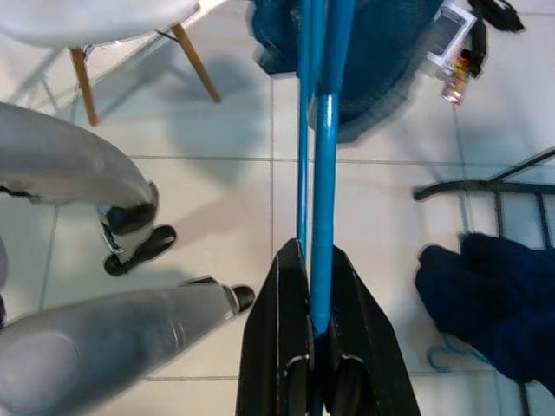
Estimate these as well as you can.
As far as I can tell, the spot at pixel column 127, row 320 is 13.2 in from the camera.
Between the spot at pixel column 158, row 325 and the spot at pixel column 181, row 39, the one that comes first in depth is the spot at pixel column 158, row 325.
Measured from the camera, the spot at pixel column 492, row 52 is 39.3 in away.
The spot at pixel column 486, row 134 and the spot at pixel column 158, row 325 are 36.8 in apart.
The distance between the camera and the spot at pixel column 486, row 134 comes out to 36.7 in.
The spot at pixel column 124, row 344 has a depth from the camera of 12.6 in.
